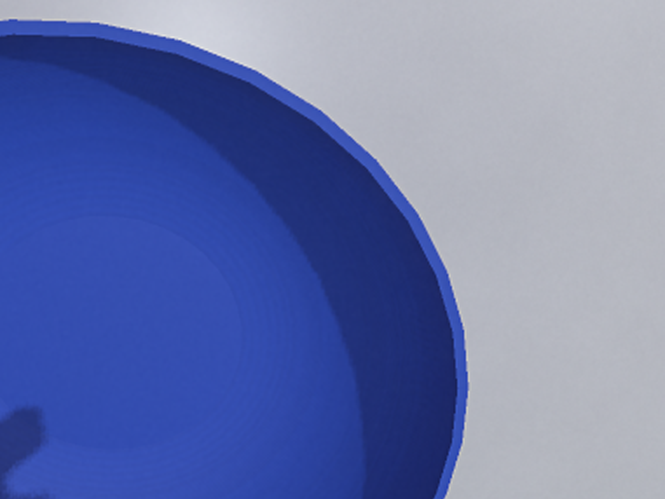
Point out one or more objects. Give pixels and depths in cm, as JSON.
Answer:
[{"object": "bowl", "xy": [152, 328], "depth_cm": 25.7}]

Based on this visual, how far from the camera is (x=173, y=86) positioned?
0.689ft

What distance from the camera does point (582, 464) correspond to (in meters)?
0.30

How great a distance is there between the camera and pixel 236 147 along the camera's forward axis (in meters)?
0.23

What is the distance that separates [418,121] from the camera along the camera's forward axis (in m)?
0.25

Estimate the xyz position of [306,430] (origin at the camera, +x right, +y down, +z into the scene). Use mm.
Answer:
(-9, 59, 267)

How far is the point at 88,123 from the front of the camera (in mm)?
224

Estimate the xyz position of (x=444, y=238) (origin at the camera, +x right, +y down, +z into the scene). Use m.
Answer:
(0.036, -0.004, 0.264)

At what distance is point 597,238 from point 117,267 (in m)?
0.15

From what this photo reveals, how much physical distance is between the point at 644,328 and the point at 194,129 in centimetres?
17.1

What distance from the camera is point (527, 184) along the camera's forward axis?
26.2cm

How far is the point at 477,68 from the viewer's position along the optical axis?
9.74 inches

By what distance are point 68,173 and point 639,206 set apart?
0.18 metres

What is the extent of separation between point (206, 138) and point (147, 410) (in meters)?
0.10

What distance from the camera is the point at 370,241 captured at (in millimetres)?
230
